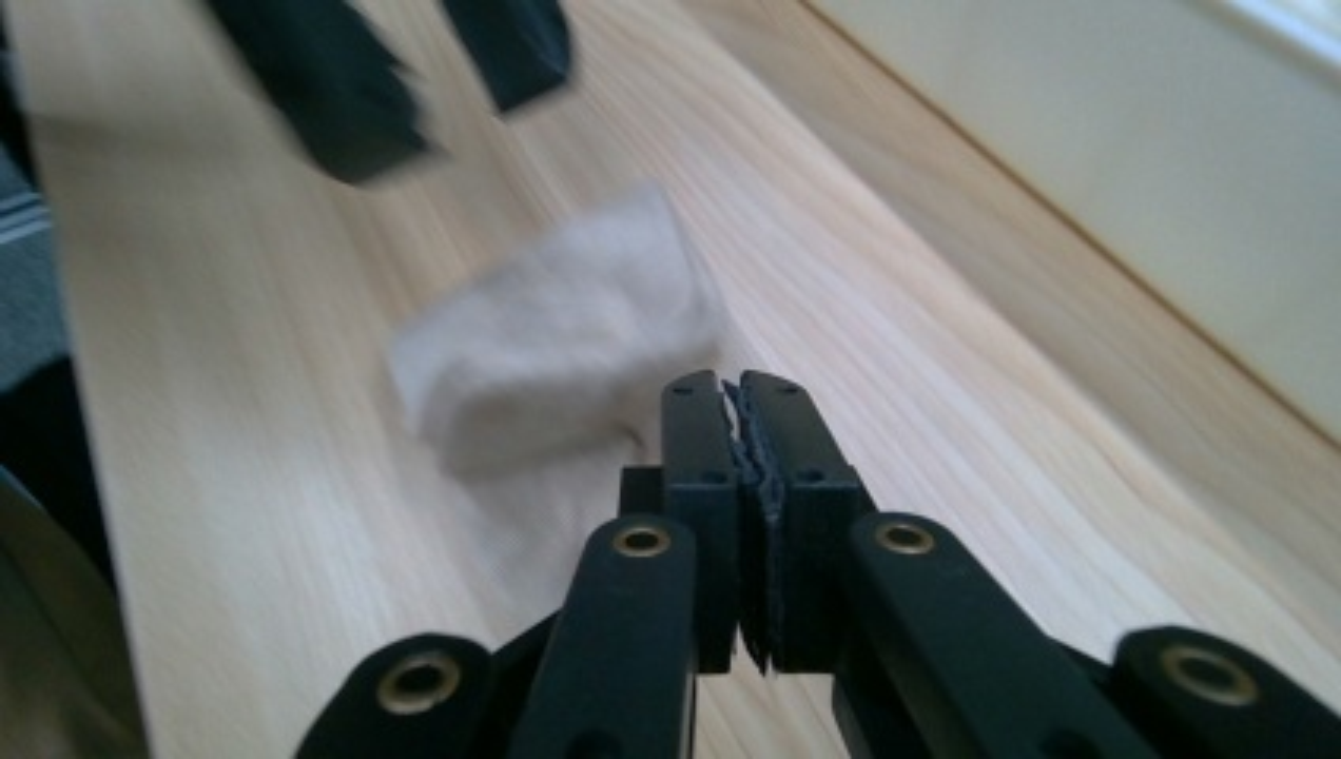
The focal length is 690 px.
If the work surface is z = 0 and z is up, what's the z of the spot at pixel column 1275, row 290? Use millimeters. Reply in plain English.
It's 27 mm up.
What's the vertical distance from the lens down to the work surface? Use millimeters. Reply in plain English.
It's 166 mm up.
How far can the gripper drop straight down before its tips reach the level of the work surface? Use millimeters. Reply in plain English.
The drop is 65 mm.
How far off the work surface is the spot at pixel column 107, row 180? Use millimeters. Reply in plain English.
It's 0 mm up.
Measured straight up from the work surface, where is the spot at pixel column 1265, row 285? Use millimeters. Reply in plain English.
Its height is 27 mm.
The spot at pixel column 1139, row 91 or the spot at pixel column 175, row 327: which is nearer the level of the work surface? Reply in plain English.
The spot at pixel column 175, row 327 is lower.
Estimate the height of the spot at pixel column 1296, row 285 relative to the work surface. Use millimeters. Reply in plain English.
It's 32 mm up.
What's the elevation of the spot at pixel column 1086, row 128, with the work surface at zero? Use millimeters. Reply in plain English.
It's 31 mm up.
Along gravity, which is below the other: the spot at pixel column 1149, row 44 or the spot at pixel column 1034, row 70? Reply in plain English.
The spot at pixel column 1034, row 70 is lower.
